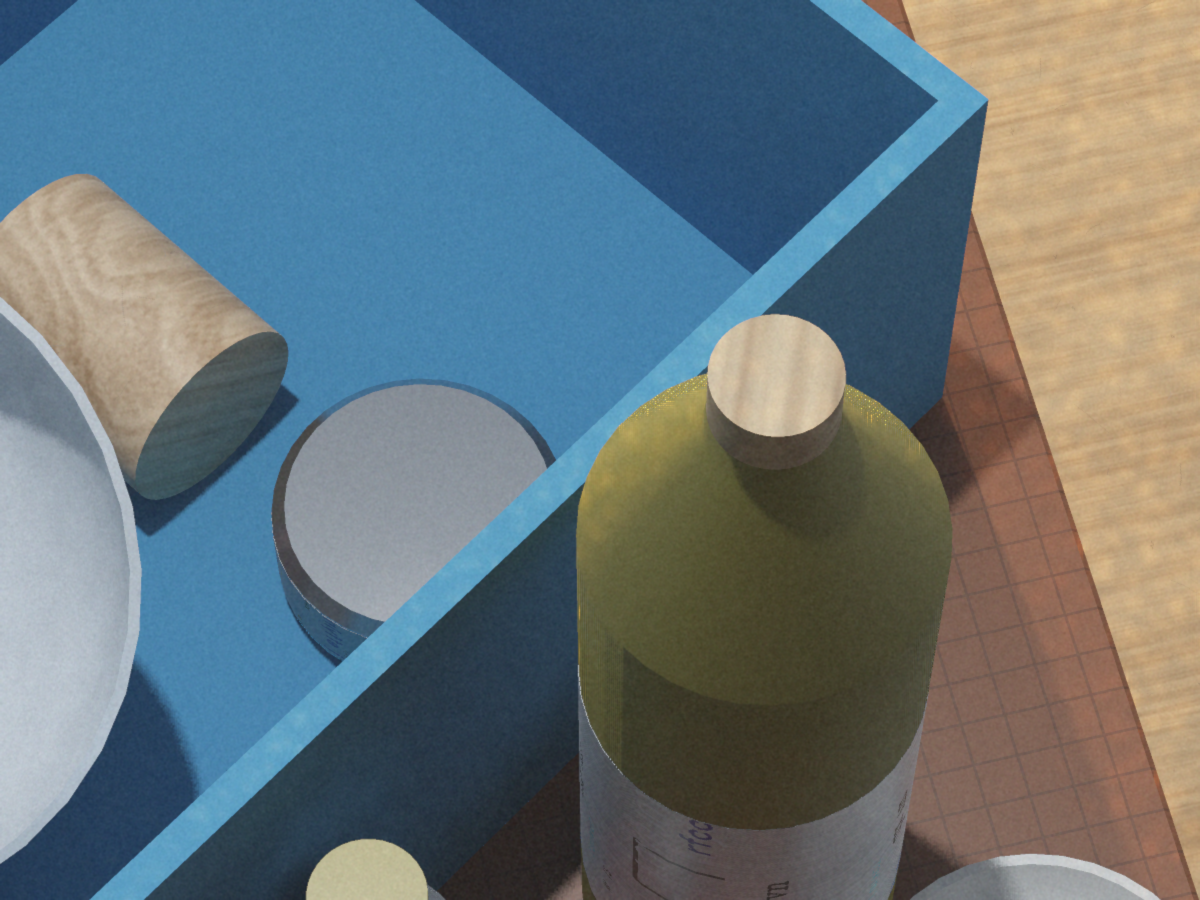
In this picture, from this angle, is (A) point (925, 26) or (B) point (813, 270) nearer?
(B) point (813, 270)

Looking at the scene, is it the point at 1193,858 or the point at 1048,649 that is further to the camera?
the point at 1193,858

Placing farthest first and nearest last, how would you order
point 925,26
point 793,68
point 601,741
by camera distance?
point 925,26 > point 793,68 > point 601,741

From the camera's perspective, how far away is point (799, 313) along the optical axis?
108.9 centimetres

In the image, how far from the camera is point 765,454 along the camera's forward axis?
2.952 ft

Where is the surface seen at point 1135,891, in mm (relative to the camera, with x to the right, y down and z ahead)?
(148, 122, 1147)

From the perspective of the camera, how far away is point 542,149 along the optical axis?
1.283 m

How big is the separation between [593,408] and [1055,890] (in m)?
0.206

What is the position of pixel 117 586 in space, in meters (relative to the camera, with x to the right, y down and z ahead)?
(-0.126, 0.036, 1.085)

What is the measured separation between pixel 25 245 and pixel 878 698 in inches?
13.63

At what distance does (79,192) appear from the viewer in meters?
1.210

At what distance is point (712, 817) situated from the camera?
1.015 meters

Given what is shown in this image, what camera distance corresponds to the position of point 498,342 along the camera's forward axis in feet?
4.108

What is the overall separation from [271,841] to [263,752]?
36 millimetres

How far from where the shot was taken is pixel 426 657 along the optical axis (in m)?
1.038

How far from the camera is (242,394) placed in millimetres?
1213

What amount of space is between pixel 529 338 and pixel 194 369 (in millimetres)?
120
